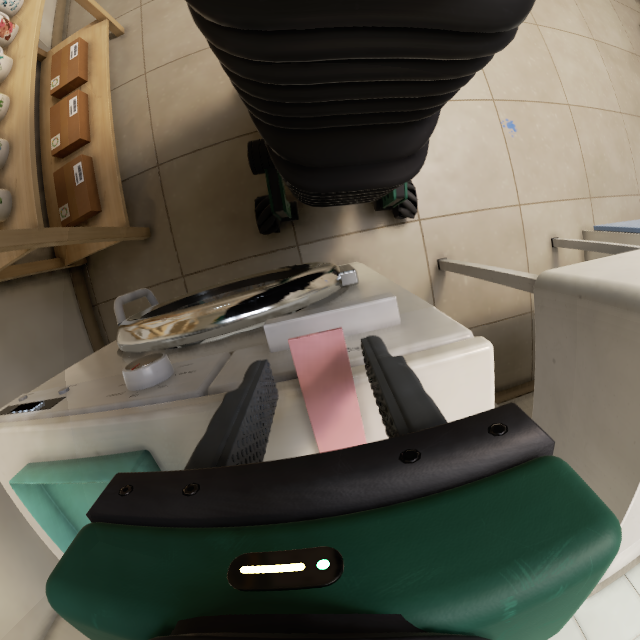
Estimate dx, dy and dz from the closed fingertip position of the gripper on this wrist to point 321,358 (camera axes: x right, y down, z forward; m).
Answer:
(0.002, -0.003, 0.018)

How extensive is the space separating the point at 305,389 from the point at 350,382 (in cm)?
2.9

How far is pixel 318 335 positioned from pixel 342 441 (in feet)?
0.26

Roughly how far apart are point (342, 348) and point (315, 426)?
0.06 m

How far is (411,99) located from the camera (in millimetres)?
285

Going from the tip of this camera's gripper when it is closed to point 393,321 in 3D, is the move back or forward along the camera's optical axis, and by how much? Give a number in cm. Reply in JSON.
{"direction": "forward", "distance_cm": 10.2}

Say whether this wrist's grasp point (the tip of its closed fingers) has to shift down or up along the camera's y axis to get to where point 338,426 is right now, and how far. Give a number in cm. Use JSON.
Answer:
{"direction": "down", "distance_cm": 4.5}

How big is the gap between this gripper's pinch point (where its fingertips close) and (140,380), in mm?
182

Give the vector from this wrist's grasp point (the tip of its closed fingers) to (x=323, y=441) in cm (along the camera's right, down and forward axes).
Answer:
(0.3, 5.7, 3.3)

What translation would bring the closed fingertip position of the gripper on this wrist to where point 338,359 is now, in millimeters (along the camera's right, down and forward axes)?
(12, -3, 18)

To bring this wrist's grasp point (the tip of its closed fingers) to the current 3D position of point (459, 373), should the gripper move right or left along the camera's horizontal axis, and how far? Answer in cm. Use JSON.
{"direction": "right", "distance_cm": 9.7}

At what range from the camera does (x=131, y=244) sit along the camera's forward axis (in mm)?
1007

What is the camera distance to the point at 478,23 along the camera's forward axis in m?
0.14

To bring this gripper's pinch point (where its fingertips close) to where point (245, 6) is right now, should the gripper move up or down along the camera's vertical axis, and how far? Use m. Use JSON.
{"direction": "up", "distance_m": 0.226}

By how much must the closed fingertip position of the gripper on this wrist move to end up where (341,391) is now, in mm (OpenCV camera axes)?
(15, 19, 23)

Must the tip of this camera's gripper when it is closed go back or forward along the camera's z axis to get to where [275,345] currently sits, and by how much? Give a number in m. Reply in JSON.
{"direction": "forward", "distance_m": 0.107}

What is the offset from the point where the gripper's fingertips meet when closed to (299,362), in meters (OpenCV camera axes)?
(-0.012, -0.001, 0.018)

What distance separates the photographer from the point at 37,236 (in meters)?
0.48

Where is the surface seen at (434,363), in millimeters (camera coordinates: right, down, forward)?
(76, 29, 208)

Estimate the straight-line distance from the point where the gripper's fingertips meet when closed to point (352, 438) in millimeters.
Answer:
68
